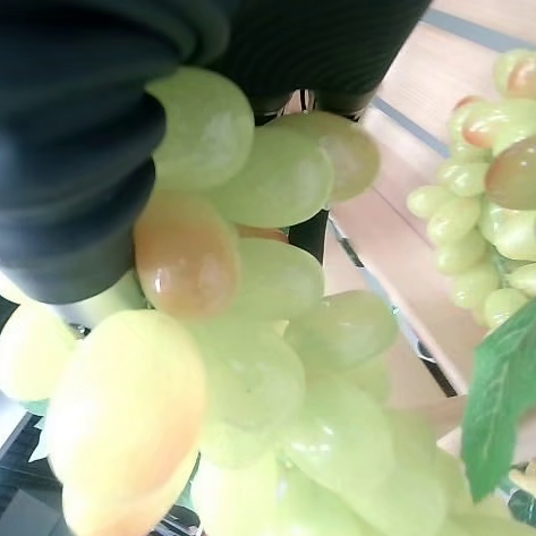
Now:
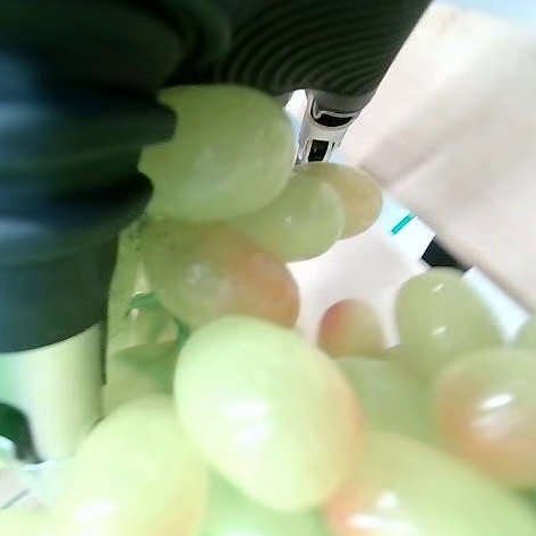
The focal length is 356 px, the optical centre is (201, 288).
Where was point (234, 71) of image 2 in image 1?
on the gripper
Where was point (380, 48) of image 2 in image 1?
on the gripper
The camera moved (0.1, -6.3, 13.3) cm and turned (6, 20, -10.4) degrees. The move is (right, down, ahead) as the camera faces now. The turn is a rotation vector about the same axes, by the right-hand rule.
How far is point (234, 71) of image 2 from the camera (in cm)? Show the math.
In image 1: it moves with the camera, so can't triangulate
Depth by eye: about 7.0 cm
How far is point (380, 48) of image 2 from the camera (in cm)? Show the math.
In image 1: it moves with the camera, so can't triangulate
Depth by eye: about 7.1 cm
